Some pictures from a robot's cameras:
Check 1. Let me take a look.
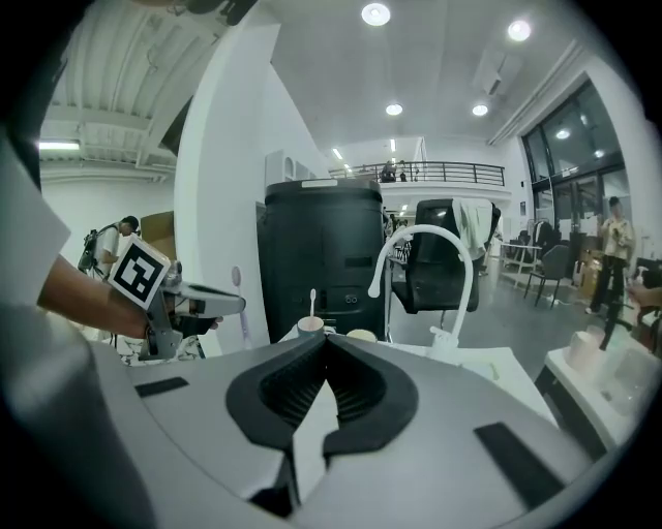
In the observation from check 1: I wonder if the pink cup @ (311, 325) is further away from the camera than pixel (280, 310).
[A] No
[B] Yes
A
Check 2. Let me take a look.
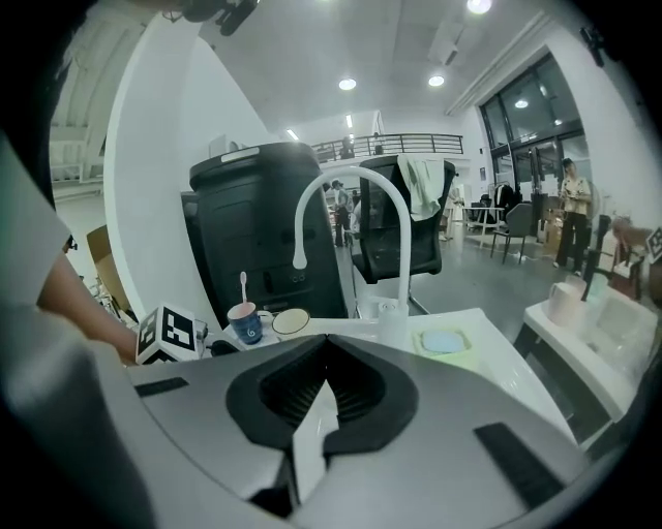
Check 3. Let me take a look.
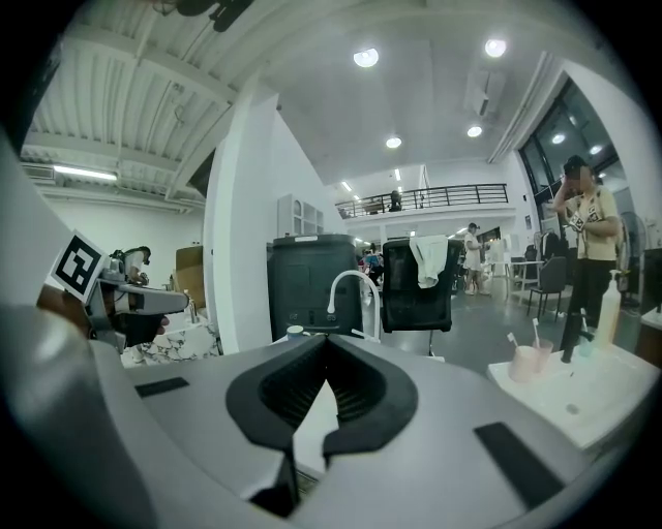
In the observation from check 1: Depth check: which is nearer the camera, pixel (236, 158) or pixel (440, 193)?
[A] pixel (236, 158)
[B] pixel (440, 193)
A
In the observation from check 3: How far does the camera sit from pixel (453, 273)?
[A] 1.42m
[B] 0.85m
B
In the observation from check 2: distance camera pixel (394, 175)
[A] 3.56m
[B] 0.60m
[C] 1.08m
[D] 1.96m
B
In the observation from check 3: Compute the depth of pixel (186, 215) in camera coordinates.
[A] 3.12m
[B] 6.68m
A
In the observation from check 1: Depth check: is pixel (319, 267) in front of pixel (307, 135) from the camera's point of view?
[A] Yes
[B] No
A
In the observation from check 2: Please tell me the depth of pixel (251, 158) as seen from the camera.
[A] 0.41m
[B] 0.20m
A
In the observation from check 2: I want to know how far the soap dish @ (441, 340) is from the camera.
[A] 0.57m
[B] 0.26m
B
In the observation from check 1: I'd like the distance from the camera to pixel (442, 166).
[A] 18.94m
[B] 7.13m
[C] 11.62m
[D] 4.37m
D
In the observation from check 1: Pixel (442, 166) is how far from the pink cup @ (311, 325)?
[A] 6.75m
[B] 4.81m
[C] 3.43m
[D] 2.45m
A
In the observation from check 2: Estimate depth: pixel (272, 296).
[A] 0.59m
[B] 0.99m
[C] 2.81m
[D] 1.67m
A
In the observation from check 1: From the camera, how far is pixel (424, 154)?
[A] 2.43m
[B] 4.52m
B
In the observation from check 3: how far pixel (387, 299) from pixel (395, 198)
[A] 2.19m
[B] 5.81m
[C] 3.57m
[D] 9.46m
B
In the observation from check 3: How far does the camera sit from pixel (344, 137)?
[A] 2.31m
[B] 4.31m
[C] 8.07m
B
